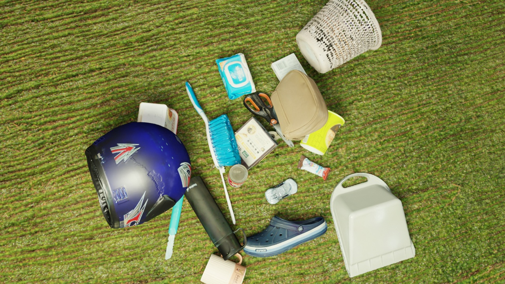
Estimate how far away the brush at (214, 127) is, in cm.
108.1
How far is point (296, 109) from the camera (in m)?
1.008
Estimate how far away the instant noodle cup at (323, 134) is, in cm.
110.7
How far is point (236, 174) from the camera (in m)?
1.012
